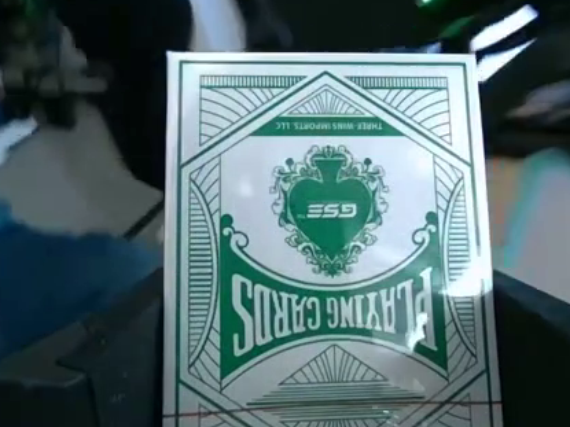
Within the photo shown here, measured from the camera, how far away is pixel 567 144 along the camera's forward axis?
208mm

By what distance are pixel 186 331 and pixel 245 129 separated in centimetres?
4.4

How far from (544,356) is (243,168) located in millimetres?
66

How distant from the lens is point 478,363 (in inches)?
3.42

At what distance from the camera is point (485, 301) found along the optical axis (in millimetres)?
89

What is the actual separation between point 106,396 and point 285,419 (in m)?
0.037

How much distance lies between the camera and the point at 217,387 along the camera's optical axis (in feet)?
0.282

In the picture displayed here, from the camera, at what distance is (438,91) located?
0.099 metres

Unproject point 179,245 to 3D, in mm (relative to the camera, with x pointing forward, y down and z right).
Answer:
(93, 7, -22)

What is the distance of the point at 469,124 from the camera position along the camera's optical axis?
0.322ft

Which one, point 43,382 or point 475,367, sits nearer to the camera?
point 43,382

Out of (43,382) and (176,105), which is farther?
(176,105)

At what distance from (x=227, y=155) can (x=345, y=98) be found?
0.096 ft

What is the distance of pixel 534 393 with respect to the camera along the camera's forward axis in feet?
0.252

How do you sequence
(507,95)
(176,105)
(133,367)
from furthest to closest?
(507,95), (176,105), (133,367)

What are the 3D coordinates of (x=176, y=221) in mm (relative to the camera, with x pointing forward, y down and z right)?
(94, 2, -23)

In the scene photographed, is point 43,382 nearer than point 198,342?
Yes

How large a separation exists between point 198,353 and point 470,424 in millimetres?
54

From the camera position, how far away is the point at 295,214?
95 mm

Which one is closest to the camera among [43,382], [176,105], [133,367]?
[43,382]

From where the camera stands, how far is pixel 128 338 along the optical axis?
0.071m

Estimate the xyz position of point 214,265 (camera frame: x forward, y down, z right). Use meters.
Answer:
(0.092, 0.011, -0.014)
